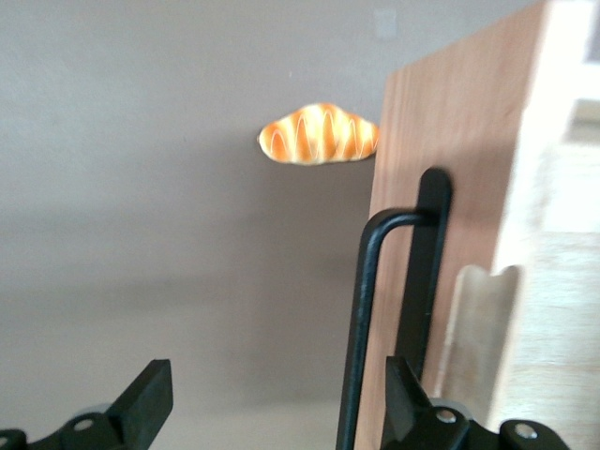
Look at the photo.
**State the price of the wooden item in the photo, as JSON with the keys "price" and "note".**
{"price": null, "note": "The price can't be told from the photo."}

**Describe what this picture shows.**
A small bread-like item with orange and cream stripes lies on a plain grey surface beside a wooden object with a black handle, with dark gripper jaws at the bottom.

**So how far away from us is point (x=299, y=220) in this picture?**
43.2 centimetres

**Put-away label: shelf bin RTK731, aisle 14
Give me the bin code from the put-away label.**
Bin RTK731

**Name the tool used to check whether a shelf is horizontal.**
A spirit level is used to check whether a shelf is horizontal.

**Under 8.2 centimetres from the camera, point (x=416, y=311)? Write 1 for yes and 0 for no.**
0

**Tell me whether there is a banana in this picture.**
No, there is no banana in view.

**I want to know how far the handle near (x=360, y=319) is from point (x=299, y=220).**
26.1 centimetres

